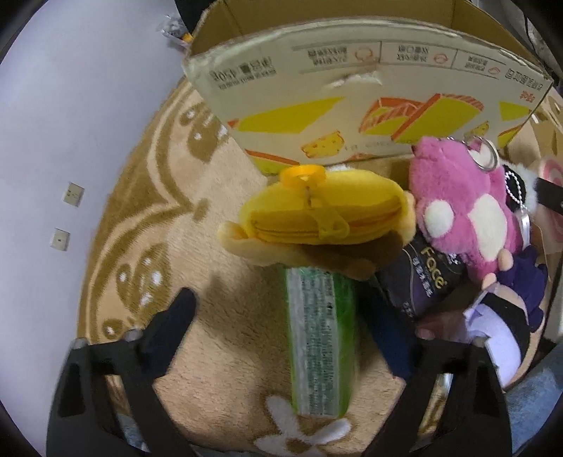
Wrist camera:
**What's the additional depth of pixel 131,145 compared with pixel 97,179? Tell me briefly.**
Approximately 113 millimeters.

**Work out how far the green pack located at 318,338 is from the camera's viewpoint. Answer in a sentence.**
It's about 81 millimeters away.

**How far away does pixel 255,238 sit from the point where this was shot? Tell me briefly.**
Roughly 90 millimeters from the viewpoint.

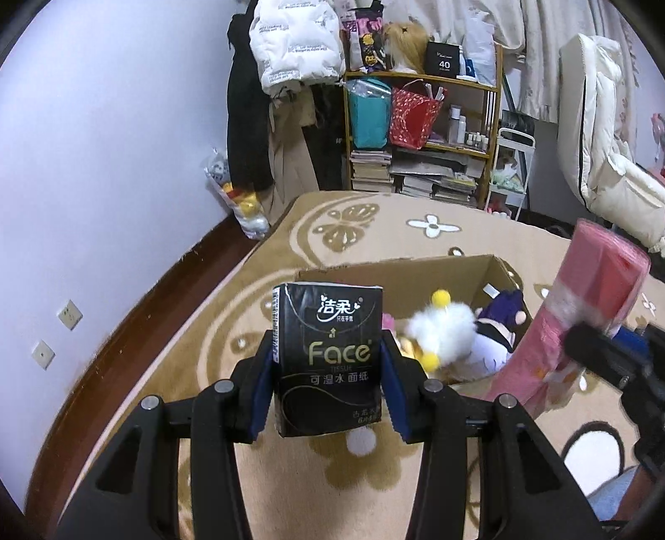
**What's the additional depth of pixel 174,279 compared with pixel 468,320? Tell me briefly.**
Approximately 825 millimeters.

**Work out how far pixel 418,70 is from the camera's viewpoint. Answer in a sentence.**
It's about 828 millimeters away.

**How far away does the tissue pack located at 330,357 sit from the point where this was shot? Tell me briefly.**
Roughly 97 millimeters from the viewpoint.

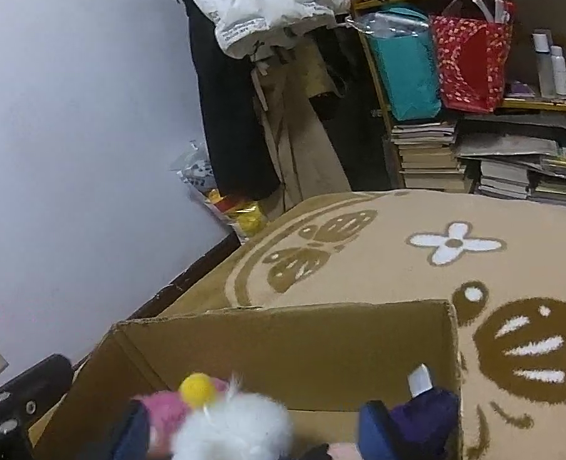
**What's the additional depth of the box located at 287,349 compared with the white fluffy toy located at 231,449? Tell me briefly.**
Approximately 98 millimeters.

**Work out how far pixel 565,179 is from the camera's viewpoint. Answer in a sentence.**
It's about 881 millimeters away.

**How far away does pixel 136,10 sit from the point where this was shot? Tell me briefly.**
Roughly 1102 millimeters from the viewpoint.

